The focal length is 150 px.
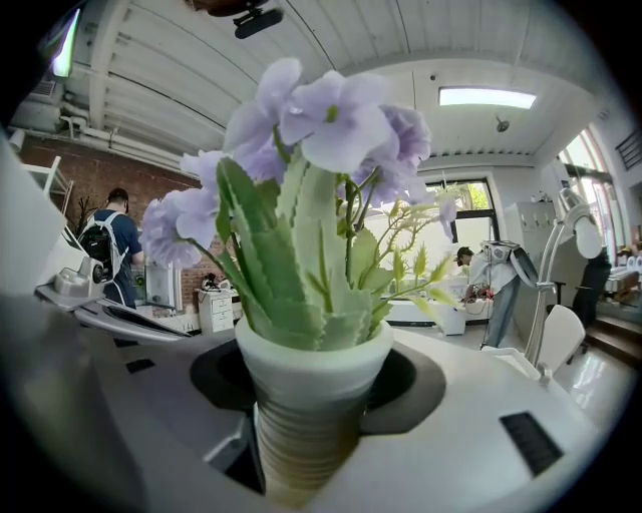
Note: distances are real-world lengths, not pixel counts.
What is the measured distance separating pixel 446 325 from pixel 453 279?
27.02 inches

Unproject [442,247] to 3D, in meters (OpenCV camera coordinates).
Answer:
(1.824, -0.054, 1.860)

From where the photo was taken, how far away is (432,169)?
211.0cm

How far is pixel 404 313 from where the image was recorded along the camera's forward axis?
2257mm

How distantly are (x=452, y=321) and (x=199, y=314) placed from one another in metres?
3.85

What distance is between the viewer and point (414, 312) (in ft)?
7.15

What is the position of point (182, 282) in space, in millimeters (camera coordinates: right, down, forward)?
(-2067, 462, 1821)

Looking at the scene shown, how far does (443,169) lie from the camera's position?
6.641 feet

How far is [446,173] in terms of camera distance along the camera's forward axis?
200.7 cm

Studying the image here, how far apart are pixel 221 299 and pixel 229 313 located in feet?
0.84

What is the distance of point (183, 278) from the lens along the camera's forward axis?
184.1cm

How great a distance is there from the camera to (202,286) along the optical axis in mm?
2085

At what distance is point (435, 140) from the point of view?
5.417 feet

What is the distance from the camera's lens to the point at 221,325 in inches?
70.95

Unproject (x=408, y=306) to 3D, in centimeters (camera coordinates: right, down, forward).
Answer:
(151.0, 91.2, 223.9)

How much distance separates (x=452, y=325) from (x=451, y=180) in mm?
2523
